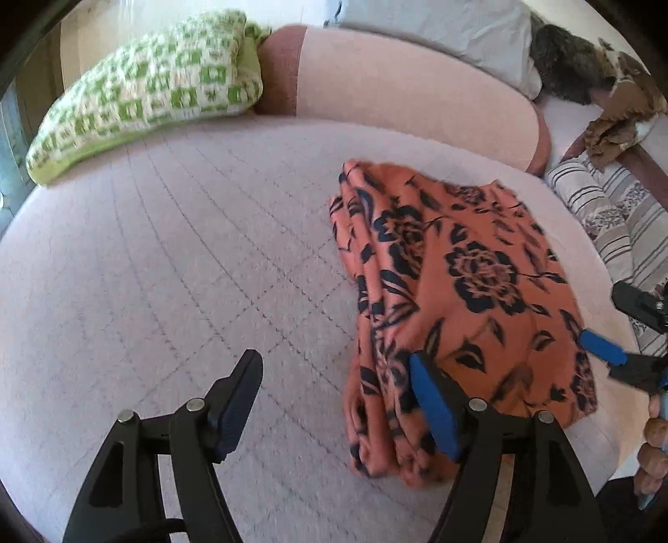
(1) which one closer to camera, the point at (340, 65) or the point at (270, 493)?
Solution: The point at (270, 493).
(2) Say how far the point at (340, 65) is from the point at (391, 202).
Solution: 42.0cm.
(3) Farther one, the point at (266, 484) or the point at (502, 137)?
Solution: The point at (502, 137).
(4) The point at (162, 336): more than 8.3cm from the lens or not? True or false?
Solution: True.
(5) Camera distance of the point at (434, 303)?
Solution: 16.4cm.
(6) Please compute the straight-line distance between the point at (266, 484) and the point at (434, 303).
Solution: 17.7cm.
